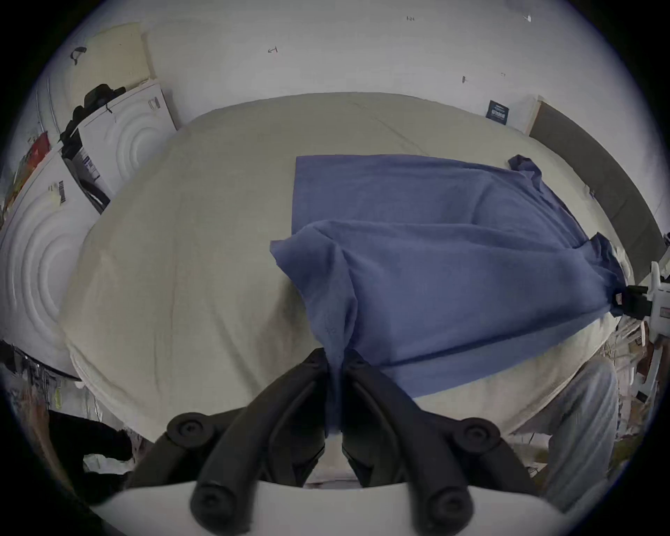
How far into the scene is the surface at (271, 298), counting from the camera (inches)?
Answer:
6.6 in
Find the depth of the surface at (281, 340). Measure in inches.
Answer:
6.0 in
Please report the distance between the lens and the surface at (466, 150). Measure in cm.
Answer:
32.5 cm
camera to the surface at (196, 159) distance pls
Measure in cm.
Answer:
32.6 cm
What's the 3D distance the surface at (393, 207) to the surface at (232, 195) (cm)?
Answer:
21.3 cm
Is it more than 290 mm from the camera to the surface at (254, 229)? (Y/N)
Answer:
N
